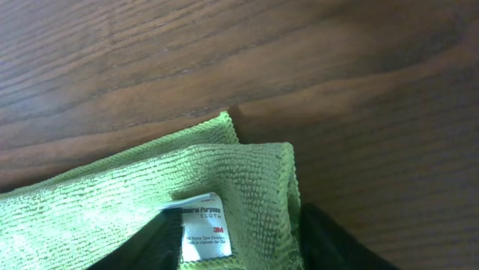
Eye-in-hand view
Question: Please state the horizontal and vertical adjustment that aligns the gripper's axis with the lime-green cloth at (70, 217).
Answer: In the tool frame, pointing the fingers straight at the lime-green cloth at (70, 217) calls for a shift of 8.7 cm left and 2.0 cm down.

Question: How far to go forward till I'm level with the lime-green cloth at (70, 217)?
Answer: 2.4 cm ahead.

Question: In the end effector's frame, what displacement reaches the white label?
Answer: Estimate: 1.2 cm left, 0.6 cm down and 0.3 cm back.

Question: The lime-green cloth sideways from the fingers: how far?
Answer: Something like 8.7 cm left.

